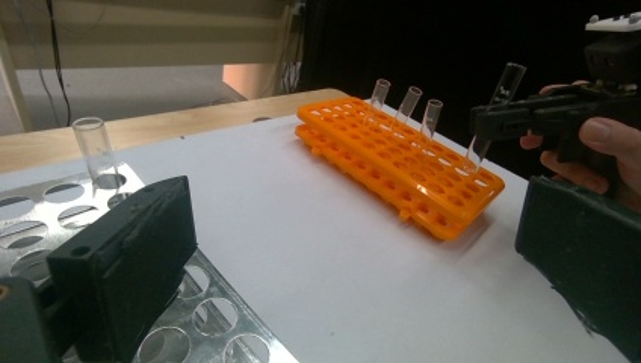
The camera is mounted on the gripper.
| the test tube seen at <89, 130> grasp width | 1.5 cm |
| camera range to the test tube seen at <89, 130> | 17.8 cm |
| direct distance the orange rack seen at <408, 168>–the test tube seen at <89, 130> | 28.3 cm |
| the test tube seen at <89, 130> maximum length | 4.3 cm |
| depth of the orange rack seen at <408, 168> | 35.5 cm |
